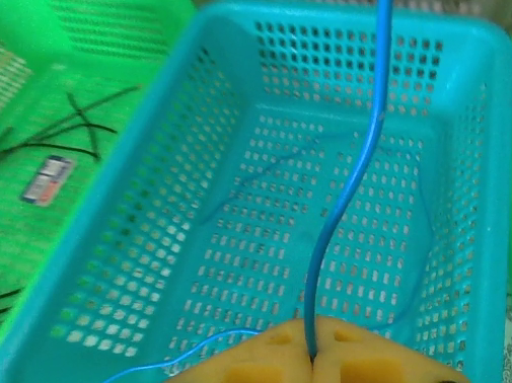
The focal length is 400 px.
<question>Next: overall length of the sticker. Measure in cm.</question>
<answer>5.2</answer>
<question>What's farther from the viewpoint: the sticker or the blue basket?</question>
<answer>sticker</answer>
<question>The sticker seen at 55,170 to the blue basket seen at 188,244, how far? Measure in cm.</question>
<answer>17.6</answer>
